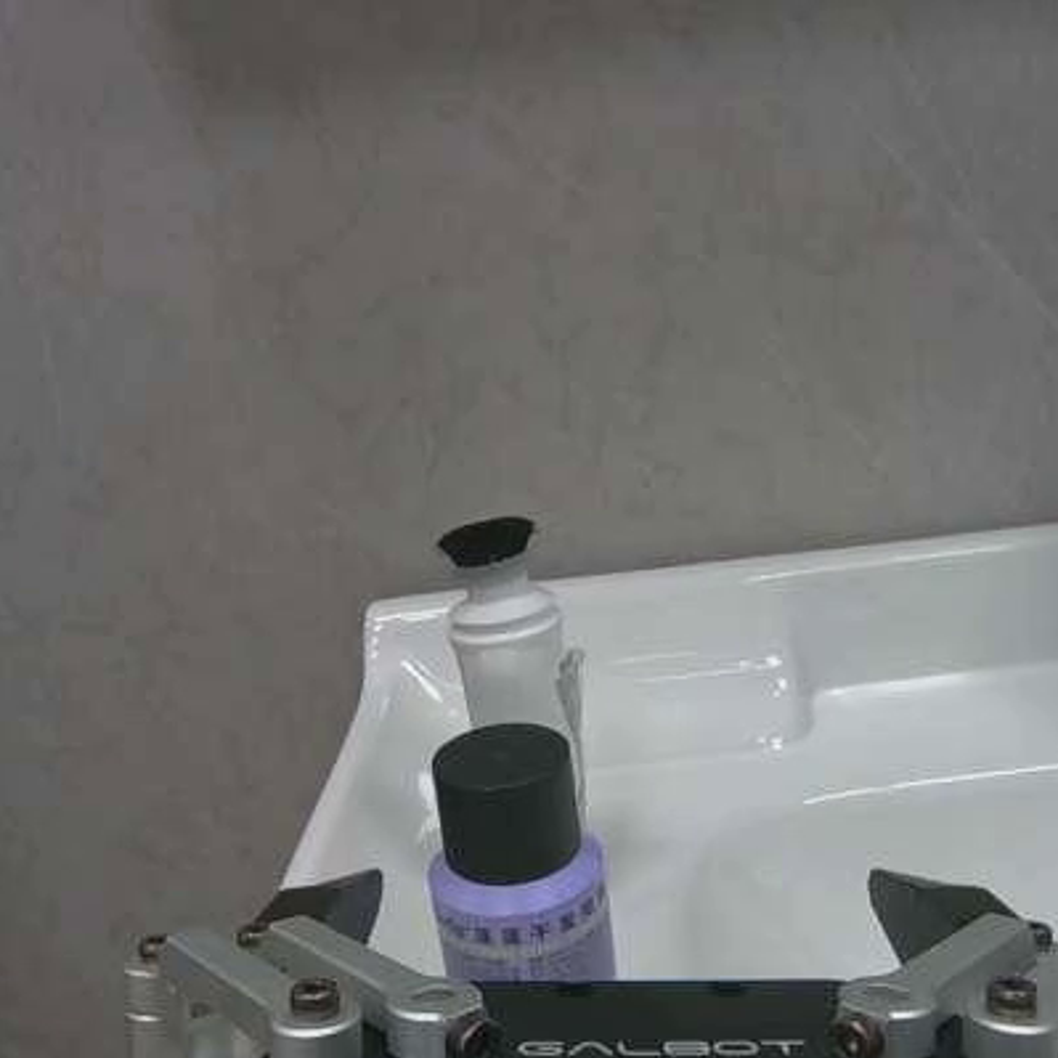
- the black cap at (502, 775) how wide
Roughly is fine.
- 3 centimetres.
